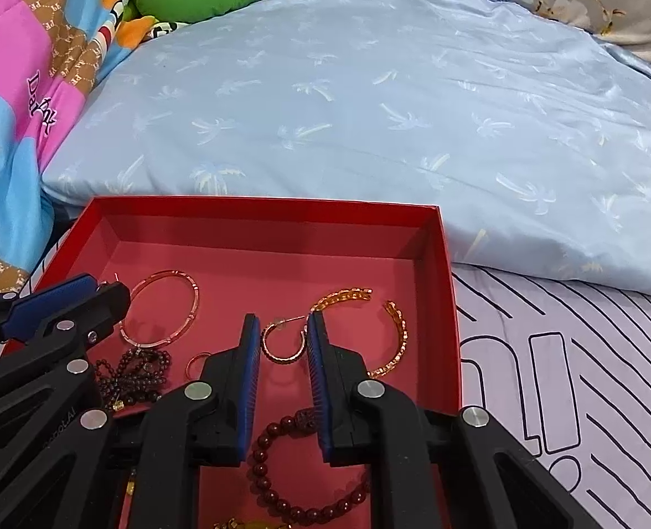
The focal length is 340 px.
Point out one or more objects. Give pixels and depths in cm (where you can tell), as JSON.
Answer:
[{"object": "gold cuff bracelet", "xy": [388, 339]}, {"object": "dark red bead bracelet", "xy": [310, 483]}, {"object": "red tray", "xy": [261, 215], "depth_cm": 20.6}, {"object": "striped lilac sheet", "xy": [587, 395]}]

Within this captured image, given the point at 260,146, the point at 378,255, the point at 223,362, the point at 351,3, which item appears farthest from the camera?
the point at 351,3

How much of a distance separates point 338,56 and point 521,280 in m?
0.329

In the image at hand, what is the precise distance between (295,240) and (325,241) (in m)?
0.019

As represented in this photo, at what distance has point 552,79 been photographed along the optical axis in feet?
1.176

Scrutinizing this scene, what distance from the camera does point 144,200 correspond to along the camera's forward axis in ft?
0.671

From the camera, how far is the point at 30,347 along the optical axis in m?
0.075

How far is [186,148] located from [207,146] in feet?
0.060

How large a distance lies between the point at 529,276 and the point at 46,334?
10.52 inches

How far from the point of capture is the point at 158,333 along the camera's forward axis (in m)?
0.195

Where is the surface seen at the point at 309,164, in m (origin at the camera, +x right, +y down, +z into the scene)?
(-0.011, -0.070, 0.234)

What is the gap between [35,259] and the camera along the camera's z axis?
0.232 m

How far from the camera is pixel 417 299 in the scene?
0.203 meters

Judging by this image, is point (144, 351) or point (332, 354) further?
point (144, 351)

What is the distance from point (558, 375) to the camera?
0.167 meters

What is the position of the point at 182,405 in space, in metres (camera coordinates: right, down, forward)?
(-0.033, 0.034, 0.072)

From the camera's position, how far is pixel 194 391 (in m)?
0.077

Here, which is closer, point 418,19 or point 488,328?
point 488,328
